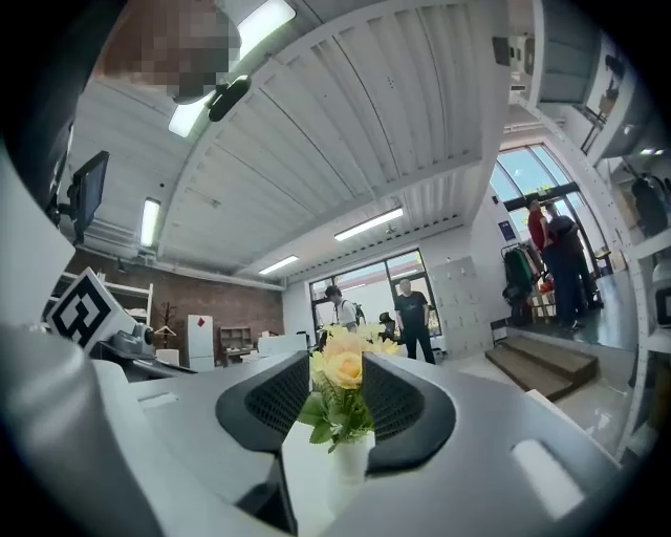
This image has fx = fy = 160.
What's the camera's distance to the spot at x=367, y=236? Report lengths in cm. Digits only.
348.2
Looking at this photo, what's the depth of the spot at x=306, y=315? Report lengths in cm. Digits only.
463.2
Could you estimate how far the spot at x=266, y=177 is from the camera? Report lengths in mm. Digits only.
1680
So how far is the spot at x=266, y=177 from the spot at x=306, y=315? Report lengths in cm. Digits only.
382.3
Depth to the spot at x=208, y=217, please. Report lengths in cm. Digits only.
201.8
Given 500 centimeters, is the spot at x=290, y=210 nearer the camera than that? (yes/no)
yes
